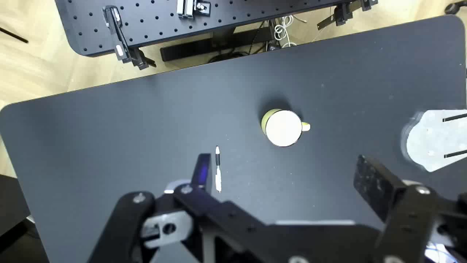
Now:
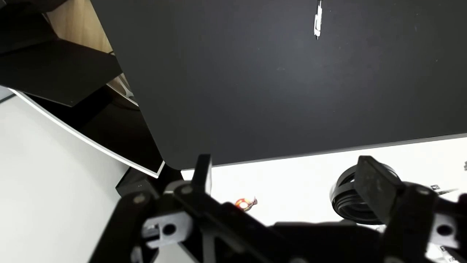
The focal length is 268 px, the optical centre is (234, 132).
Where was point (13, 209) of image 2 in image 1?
out of view
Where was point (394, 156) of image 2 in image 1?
out of view
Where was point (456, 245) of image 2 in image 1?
on the gripper
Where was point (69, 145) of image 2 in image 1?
out of view
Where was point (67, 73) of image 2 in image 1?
out of view
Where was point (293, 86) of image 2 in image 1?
hidden
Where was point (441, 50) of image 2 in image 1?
[315, 198]
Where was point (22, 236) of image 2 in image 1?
out of view
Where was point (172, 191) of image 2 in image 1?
on the gripper
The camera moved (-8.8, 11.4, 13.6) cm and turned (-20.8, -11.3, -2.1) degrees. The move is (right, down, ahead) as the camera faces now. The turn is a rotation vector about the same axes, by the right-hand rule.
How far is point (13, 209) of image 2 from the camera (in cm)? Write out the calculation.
Same point in image 1: out of view, so can't triangulate
Depth ≈ 108.4 cm
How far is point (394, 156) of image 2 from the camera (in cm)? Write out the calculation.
Same point in image 1: out of view, so can't triangulate
Depth ≈ 81.1 cm
